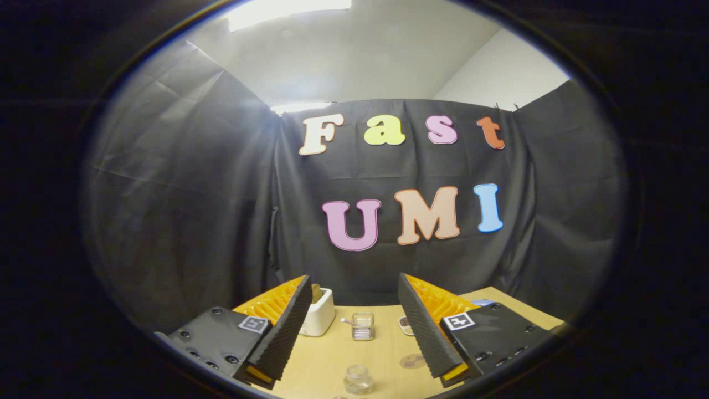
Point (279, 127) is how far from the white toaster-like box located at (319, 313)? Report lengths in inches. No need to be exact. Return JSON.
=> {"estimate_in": 47}
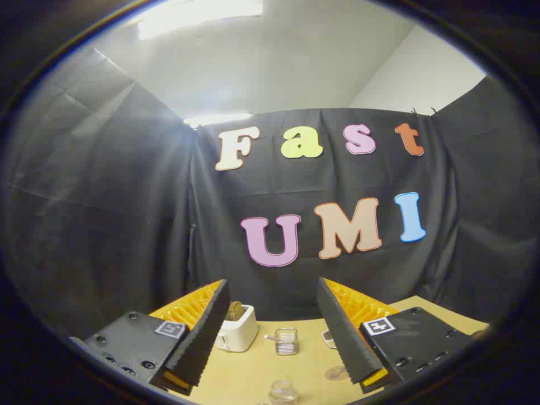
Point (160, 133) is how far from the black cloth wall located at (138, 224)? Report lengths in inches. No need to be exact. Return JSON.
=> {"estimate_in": 22}
